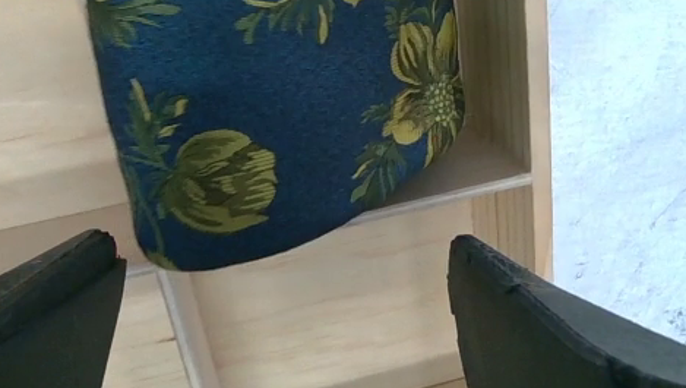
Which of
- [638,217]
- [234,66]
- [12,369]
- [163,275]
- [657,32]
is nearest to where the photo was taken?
[12,369]

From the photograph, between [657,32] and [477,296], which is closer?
[477,296]

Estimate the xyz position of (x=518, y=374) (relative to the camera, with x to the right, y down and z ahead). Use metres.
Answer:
(0.027, 0.028, 0.103)

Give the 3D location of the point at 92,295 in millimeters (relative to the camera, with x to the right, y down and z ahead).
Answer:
(-51, 21, 126)

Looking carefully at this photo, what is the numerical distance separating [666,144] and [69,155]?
21.9cm

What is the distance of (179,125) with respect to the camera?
0.407 ft

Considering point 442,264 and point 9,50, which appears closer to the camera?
point 9,50

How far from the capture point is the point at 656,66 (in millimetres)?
238

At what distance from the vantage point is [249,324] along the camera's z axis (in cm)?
23.6

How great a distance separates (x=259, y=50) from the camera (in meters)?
0.123

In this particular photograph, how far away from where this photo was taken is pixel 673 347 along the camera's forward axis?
0.086 metres

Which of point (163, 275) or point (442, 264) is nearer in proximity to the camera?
point (163, 275)

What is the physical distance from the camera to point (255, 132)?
12.8 centimetres

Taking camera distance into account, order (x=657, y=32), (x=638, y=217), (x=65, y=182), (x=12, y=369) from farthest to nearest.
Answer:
(x=638, y=217)
(x=657, y=32)
(x=65, y=182)
(x=12, y=369)

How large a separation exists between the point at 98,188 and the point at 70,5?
0.192 feet

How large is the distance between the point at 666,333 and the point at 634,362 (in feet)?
0.797

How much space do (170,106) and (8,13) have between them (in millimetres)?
91

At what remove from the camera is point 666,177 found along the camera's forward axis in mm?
258

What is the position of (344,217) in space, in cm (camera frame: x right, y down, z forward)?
(0.0, 0.5, 14.3)

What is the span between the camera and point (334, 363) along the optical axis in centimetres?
25.3

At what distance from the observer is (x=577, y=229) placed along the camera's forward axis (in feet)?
0.846

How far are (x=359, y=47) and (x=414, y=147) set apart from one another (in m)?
0.030

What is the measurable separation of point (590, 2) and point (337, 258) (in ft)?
0.414
